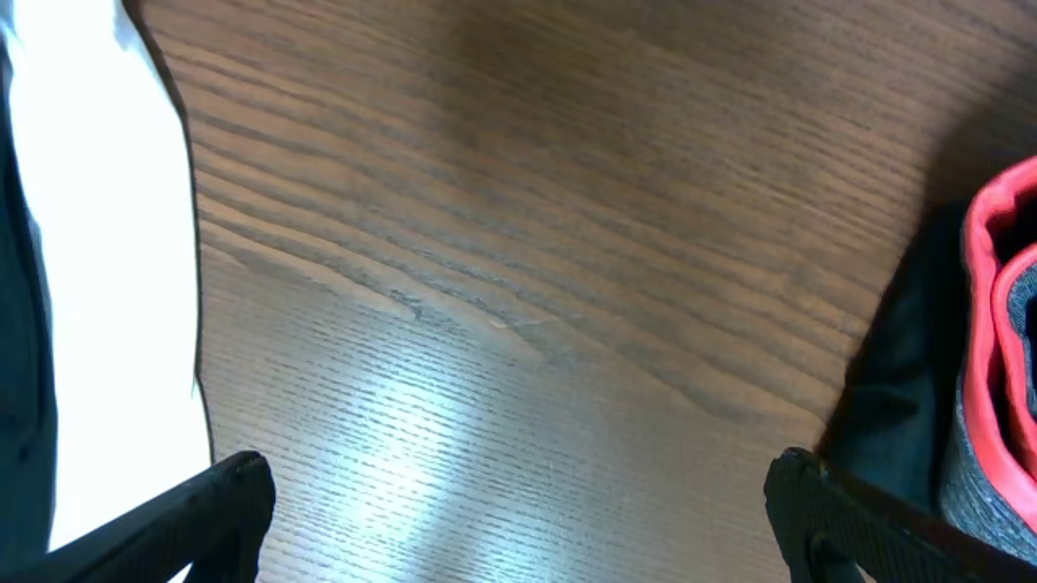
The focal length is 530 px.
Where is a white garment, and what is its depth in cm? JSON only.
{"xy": [94, 120], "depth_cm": 20.5}
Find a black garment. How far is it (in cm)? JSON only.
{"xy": [26, 373], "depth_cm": 21.4}
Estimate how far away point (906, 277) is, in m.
0.23
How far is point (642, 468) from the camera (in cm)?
24.6
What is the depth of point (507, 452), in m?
0.24
